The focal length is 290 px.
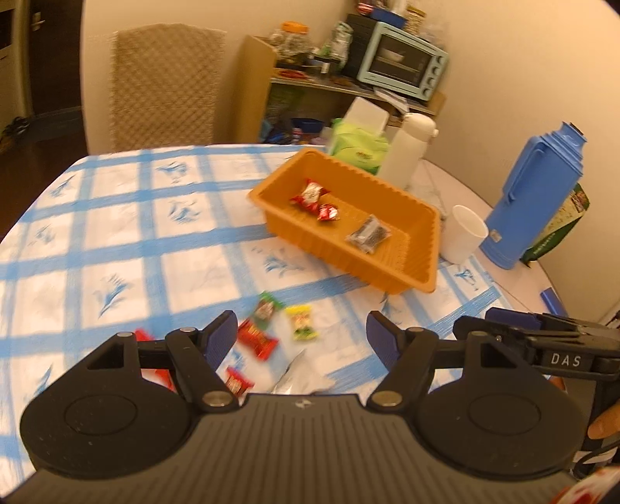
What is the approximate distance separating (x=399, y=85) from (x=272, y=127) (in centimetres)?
62.8

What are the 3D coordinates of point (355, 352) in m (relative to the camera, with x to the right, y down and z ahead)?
(0.063, 0.128, 0.325)

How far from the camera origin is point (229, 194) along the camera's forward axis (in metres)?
0.46

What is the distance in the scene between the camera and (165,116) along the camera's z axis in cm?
95.3

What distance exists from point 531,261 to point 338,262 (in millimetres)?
610

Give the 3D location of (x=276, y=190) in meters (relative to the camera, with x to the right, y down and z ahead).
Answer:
(-0.038, -0.081, 0.425)

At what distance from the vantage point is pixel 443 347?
0.277ft

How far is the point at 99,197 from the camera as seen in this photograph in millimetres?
381

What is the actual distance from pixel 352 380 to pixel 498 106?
4.112 ft

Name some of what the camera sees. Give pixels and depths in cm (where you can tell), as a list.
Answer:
- blue thermos jug (537, 198): 43.4 cm
- white cup (463, 235): 43.9 cm
- white bottle (407, 149): 50.1 cm
- green tissue pack (359, 145): 58.8 cm
- yellow pack (302, 322): 32.5 cm
- dark clear-wrapped pack (368, 235)

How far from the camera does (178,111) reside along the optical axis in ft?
3.17

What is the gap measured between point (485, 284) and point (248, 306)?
44.6cm

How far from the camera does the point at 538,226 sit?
0.46 m

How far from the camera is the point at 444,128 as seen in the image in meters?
1.23

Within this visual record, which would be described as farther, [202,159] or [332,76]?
[332,76]

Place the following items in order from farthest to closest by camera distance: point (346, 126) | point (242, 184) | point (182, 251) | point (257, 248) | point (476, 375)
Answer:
point (346, 126) > point (242, 184) > point (257, 248) > point (182, 251) > point (476, 375)

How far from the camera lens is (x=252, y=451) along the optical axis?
0.04m

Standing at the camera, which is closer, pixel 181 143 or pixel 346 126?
pixel 346 126
